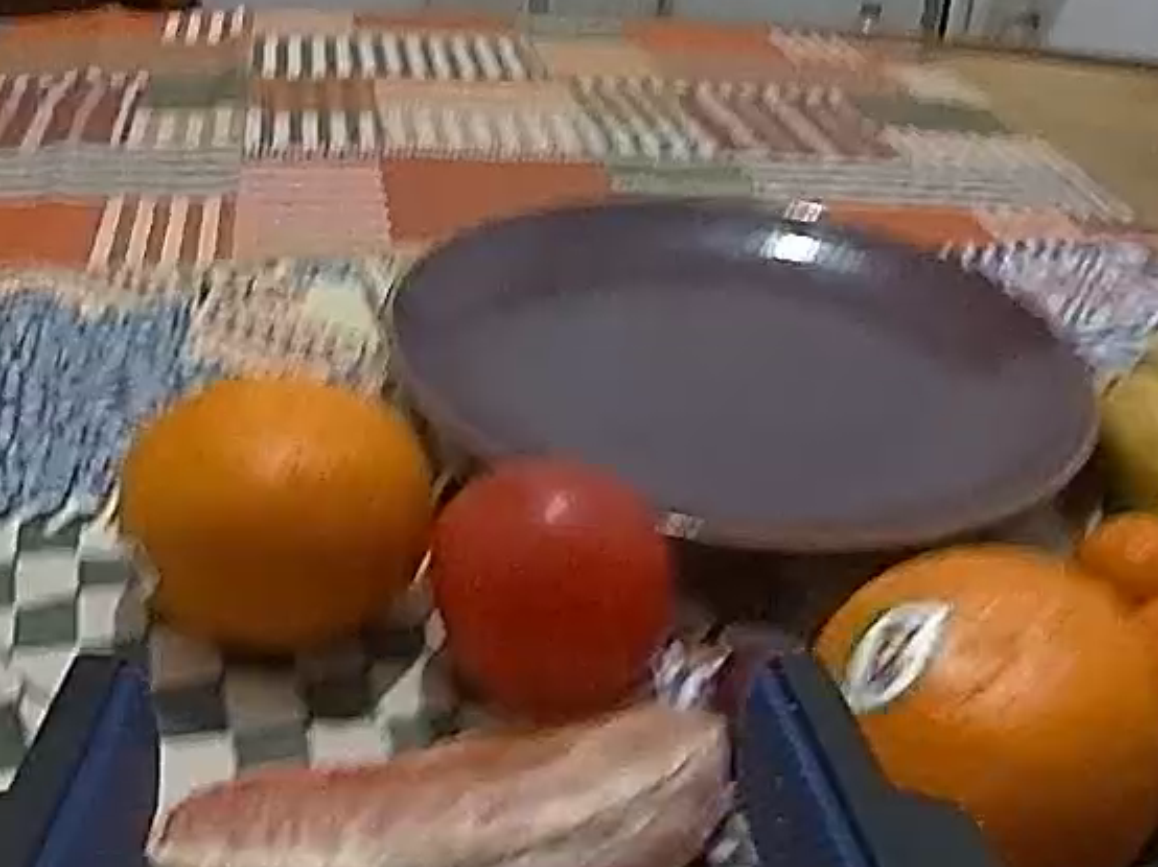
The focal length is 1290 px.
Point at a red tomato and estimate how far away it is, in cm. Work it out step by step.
Position in the image: (550, 581)
Edge pixels: (438, 616), (674, 560)
Size in pixels = √((674 - 438)² + (616 - 560)²) = 243 px
Real size ≈ 4.4 cm
Depth = focal length × real size / size in pixels = 1290 × 4.4 / 243 = 23.4 cm
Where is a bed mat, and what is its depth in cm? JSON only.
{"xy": [452, 157], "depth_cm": 103.8}
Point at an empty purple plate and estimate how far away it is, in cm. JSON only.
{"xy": [743, 368], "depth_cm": 35.7}
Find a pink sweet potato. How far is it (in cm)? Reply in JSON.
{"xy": [452, 859], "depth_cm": 18.8}
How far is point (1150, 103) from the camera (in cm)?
140.9
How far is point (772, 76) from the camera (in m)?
1.32
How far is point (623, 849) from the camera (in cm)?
19.4
